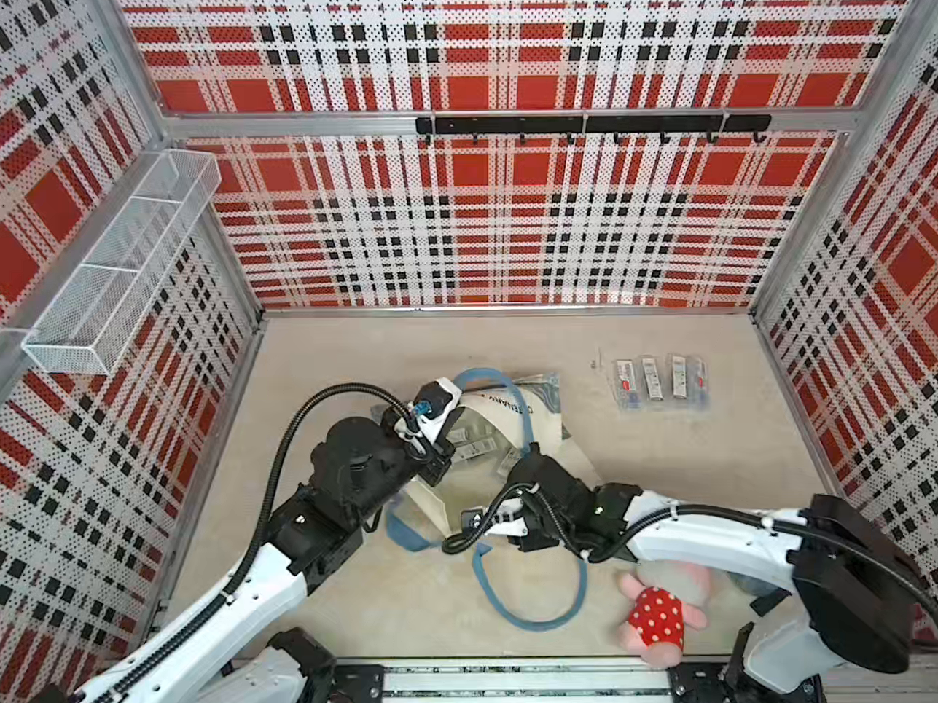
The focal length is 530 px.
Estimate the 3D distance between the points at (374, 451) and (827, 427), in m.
0.934
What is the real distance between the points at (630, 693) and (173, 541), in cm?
79.2
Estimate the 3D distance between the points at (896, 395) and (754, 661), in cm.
52.3
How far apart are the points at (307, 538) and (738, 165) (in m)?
0.972
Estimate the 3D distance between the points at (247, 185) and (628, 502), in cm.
89.6
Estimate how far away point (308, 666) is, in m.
0.645
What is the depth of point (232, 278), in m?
1.151
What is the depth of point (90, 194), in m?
0.771
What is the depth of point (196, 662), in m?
0.440
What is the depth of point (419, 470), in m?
0.638
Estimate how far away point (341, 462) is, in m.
0.522
